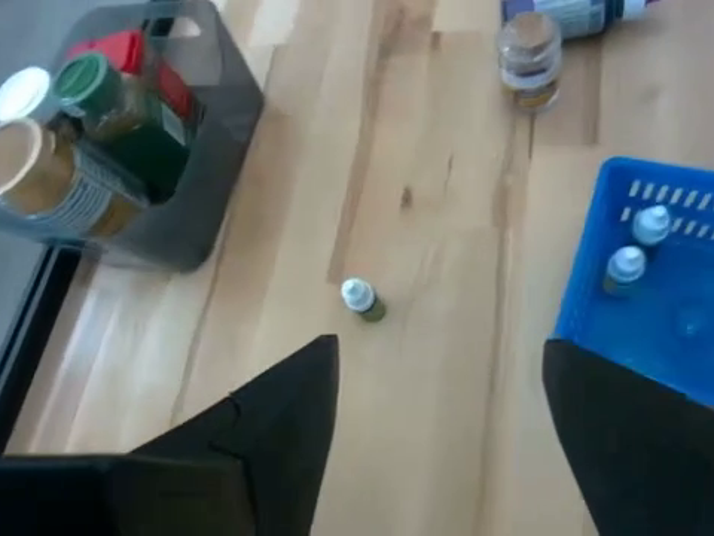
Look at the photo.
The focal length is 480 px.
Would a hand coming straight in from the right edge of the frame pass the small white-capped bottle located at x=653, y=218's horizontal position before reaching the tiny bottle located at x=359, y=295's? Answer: Yes.
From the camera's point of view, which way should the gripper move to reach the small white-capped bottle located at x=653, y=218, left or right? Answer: Right.
